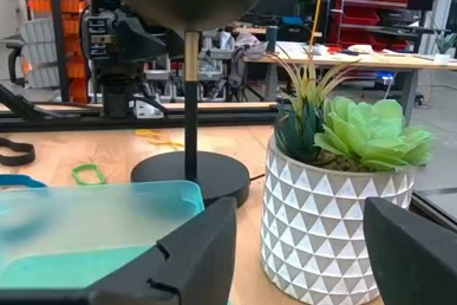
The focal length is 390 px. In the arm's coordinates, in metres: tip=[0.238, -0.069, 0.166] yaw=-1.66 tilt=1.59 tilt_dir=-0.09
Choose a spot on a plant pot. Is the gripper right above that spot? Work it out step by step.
Plant pot: pixel (315, 261)
Going straight down, the gripper lands: below the image
Error right in the image ≈ 0.040 m
Error up in the image ≈ 0.161 m
Image right, in the arm's axes = (cos(yaw), sin(yaw)) = (cos(-1.66), sin(-1.66)) = (-0.089, -0.996)
Image up, in the arm's axes = (-sin(yaw), cos(yaw)) = (0.996, -0.089)
Move = error right * image right + error up * image up = 0.040 * (-0.089, -0.996) + 0.161 * (0.996, -0.089) = (0.157, -0.054) m
Target = tip + move = (0.238, -0.069) + (0.157, -0.054) = (0.395, -0.123) m
Distance to move = sqrt(0.157^2 + (-0.054)^2) = 0.166 m
Lined up (within 0.02 m)? 0.166 >= 0.02, so no
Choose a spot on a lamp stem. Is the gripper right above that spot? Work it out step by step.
Lamp stem: pixel (193, 36)
Going straight down, the gripper lands: below the image
Error right in the image ≈ -0.088 m
Error up in the image ≈ 0.334 m
Image right, in the arm's axes = (cos(yaw), sin(yaw)) = (cos(-1.66), sin(-1.66)) = (-0.089, -0.996)
Image up, in the arm's axes = (-sin(yaw), cos(yaw)) = (0.996, -0.089)
Move = error right * image right + error up * image up = -0.088 * (-0.089, -0.996) + 0.334 * (0.996, -0.089) = (0.340, 0.058) m
Target = tip + move = (0.238, -0.069) + (0.340, 0.058) = (0.578, -0.011) m
Distance to move = sqrt(0.340^2 + 0.058^2) = 0.345 m
Lined up (within 0.02 m)? 0.345 >= 0.02, so no
